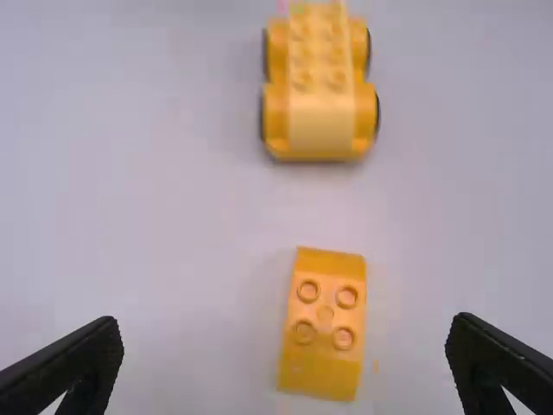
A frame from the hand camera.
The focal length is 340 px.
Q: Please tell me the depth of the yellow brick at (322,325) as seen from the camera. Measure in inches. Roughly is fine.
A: It's about 5 in away.
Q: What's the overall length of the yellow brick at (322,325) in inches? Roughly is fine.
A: around 2 in
